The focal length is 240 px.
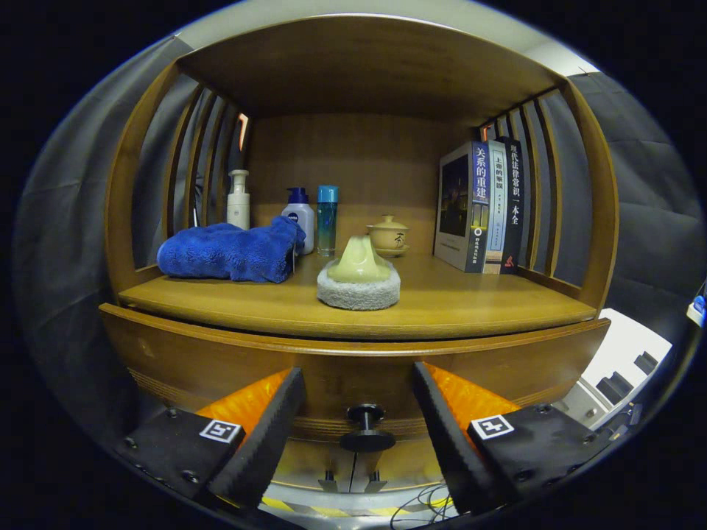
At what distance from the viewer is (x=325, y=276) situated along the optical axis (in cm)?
21.1

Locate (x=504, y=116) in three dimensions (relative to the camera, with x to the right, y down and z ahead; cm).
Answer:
(30.7, -36.1, 32.9)

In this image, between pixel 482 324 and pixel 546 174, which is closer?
pixel 482 324

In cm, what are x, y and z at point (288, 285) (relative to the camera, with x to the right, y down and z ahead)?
(-6.9, 2.4, 24.9)

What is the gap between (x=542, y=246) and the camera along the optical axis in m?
0.291

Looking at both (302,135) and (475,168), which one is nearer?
(475,168)

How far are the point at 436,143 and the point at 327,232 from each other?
1.138ft

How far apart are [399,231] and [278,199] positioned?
276 mm

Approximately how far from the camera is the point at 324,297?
201 mm

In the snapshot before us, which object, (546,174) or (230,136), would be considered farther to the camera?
(230,136)

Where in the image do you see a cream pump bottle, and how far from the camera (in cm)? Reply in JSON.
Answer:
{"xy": [238, 199], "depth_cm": 40.3}

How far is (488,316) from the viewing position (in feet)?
0.583

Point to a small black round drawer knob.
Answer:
[365,427]

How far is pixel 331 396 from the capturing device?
136mm

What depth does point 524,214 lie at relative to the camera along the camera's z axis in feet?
1.043

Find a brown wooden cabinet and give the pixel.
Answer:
(360, 73)

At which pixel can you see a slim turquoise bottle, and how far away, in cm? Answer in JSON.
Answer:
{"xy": [327, 219], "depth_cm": 42.8}

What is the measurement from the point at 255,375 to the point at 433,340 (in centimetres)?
12.9

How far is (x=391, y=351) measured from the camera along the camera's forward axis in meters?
0.134

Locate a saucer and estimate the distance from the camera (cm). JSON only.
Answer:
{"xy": [395, 252], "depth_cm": 43.8}

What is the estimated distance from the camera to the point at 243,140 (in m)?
0.431

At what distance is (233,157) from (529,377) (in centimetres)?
59.7

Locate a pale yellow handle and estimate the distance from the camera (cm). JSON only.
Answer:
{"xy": [359, 263], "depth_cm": 20.0}
